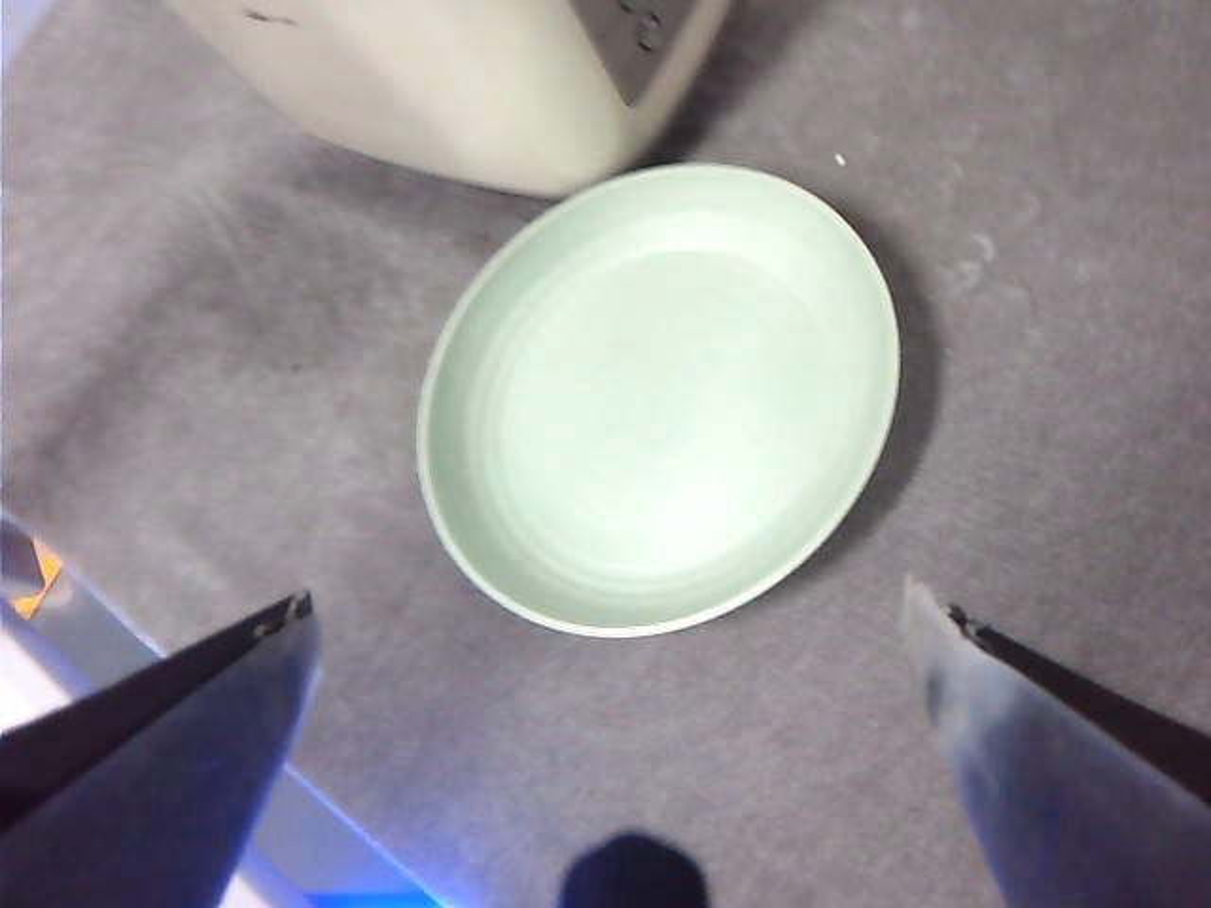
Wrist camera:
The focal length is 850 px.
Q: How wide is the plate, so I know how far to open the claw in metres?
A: 0.195 meters
